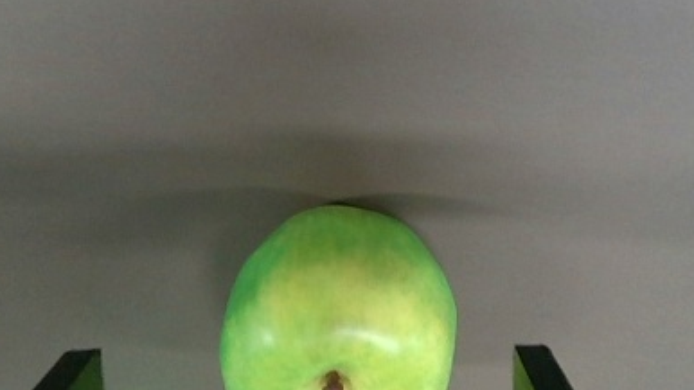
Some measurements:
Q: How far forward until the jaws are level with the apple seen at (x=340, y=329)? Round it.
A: 2 inches or so.
